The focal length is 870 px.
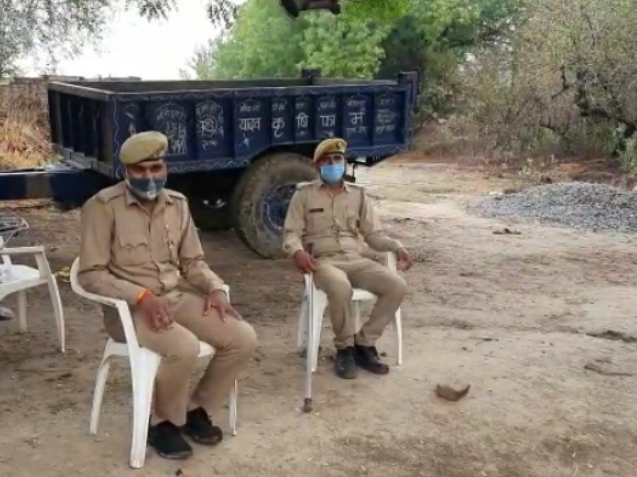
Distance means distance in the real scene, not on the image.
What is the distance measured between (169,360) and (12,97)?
422 inches

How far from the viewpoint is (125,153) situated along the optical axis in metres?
3.75

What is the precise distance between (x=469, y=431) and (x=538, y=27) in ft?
41.8

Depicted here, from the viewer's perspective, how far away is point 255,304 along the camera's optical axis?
614 centimetres

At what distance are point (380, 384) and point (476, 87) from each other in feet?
51.3

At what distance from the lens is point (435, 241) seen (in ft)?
28.6

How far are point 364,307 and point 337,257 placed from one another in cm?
128

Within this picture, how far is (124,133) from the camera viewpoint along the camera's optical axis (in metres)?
6.29

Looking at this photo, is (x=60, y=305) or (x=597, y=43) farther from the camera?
(x=597, y=43)

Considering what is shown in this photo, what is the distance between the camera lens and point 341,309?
181 inches

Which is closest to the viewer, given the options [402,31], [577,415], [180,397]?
[180,397]

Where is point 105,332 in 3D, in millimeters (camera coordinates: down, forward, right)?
(580, 5340, -1315)

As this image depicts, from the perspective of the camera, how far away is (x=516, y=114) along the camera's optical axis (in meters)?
17.6

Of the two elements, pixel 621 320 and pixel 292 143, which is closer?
pixel 621 320

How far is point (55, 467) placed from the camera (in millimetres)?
3500

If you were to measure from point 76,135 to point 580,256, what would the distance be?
15.1ft

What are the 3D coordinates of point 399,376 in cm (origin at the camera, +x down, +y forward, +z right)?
(75, 473, 43)

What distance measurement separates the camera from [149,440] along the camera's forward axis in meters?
3.68

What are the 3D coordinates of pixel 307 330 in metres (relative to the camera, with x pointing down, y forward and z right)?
(0.52, 4.90, -0.06)

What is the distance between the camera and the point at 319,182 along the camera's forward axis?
496cm

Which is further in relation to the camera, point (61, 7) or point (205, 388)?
point (61, 7)

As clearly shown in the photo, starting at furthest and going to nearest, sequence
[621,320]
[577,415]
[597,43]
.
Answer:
[597,43]
[621,320]
[577,415]

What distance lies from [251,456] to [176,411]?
0.38m
